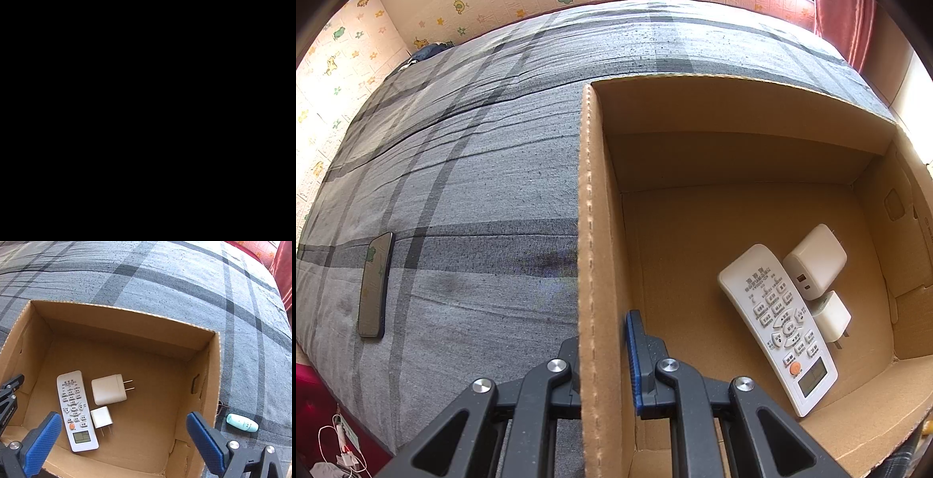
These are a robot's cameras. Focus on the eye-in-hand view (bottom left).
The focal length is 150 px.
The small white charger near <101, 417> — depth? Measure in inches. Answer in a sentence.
It's about 8.3 in away.

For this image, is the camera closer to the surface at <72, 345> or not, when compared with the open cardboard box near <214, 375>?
No.

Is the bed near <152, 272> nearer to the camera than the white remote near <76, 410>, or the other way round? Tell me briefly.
The white remote, I think.

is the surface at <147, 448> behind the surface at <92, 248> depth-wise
No.

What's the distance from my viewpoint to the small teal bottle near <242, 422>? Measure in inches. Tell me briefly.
9.3 in.

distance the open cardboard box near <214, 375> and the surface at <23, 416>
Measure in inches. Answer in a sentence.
The distance is about 13.1 in.

